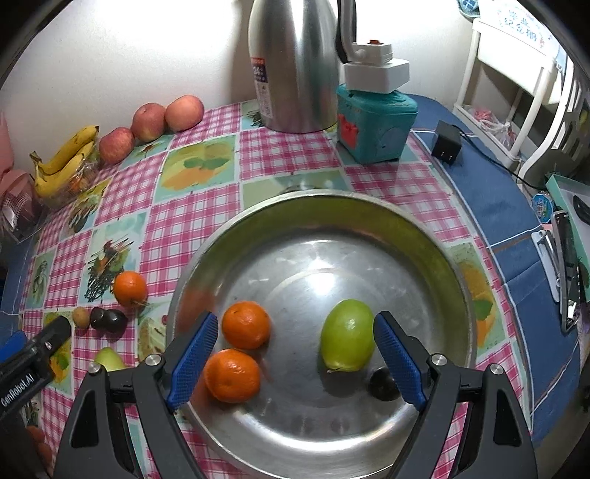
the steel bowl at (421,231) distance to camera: 168 millimetres
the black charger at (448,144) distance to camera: 233 millimetres
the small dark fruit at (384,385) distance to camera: 127 millimetres
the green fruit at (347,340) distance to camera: 131 millimetres
